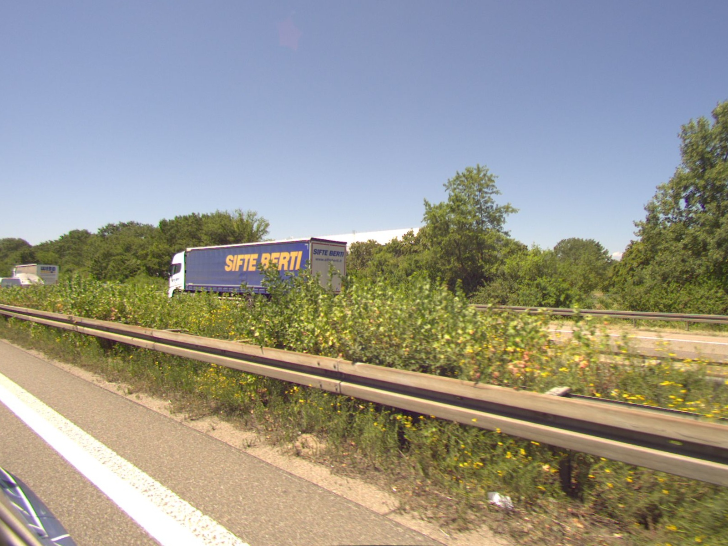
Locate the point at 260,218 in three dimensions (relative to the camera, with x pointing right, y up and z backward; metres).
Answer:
(-17.23, 8.92, -77.03)

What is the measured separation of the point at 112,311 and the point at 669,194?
24.7 m

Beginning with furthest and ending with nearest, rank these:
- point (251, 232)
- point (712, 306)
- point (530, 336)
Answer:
1. point (251, 232)
2. point (712, 306)
3. point (530, 336)

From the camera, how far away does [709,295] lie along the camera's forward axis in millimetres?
19590

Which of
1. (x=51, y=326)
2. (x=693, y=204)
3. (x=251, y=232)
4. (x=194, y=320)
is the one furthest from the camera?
(x=251, y=232)

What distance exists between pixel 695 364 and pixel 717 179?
22.3 metres

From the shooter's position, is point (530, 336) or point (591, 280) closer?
point (530, 336)

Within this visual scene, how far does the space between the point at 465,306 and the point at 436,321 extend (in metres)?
0.46

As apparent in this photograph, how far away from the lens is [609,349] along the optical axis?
135 inches

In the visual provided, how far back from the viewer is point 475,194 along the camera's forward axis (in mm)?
28931

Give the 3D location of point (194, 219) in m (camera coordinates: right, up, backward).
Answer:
(-29.10, 9.02, -79.72)

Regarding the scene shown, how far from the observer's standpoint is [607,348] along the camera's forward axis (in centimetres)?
315

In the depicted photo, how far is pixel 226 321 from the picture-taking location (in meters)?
7.59

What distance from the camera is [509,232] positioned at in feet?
97.1

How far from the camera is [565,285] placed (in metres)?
23.9

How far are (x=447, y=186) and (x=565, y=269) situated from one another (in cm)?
991

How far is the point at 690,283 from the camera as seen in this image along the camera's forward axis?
2063cm

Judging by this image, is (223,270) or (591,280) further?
(223,270)

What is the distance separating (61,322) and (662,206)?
2547cm

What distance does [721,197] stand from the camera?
2291 centimetres

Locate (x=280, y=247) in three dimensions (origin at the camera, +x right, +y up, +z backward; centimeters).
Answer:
(-454, 139, -2516)

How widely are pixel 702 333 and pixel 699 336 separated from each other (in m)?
0.68
